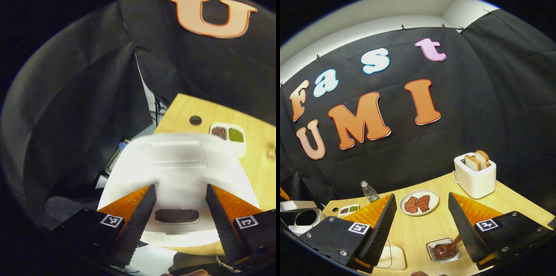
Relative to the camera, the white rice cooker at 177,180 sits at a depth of 7.0 inches.
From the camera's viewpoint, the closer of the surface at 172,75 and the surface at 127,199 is the surface at 127,199.
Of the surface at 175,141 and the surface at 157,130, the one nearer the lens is the surface at 175,141.
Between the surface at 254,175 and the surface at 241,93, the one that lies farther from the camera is the surface at 241,93.
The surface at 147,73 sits 30.2 inches from the camera.
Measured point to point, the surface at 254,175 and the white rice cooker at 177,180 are 14.8 inches apart.
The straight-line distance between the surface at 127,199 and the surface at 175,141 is 6.9 inches.
